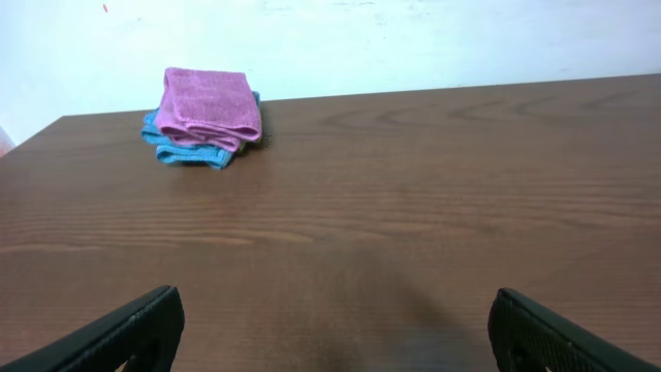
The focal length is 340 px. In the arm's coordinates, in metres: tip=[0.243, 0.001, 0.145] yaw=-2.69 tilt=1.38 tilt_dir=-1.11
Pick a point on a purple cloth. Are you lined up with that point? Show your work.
Purple cloth: at (210, 110)
Spot straight below the gripper: below the image
Gap right in the image ≈ -0.156 m
Gap up in the image ≈ 0.326 m
Image right, in the arm's axes = (cos(yaw), sin(yaw)) = (cos(-2.69), sin(-2.69)) = (-0.900, -0.436)
Image up, in the arm's axes = (-sin(yaw), cos(yaw)) = (0.436, -0.900)
Move = gap right × image right + gap up × image up = -0.156 × (-0.900, -0.436) + 0.326 × (0.436, -0.900) = (0.283, -0.225) m
New position = tip + move = (0.243, 0.001) + (0.283, -0.225) = (0.526, -0.224) m
Distance to move = √(0.283² + (-0.225)²) = 0.362 m
Lined up (within 0.02 m)? 0.362 ≥ 0.02, so no
